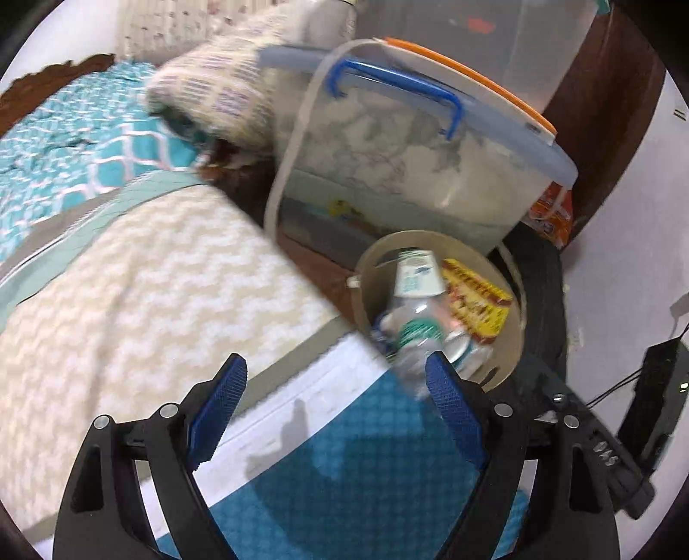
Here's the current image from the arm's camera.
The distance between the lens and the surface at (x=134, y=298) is 20.4 cm.
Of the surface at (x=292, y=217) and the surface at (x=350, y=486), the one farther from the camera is the surface at (x=292, y=217).
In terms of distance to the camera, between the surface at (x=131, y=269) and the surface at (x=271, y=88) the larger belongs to the surface at (x=271, y=88).
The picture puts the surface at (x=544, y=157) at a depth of 20.0 cm.
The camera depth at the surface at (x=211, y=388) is 7.9 cm.
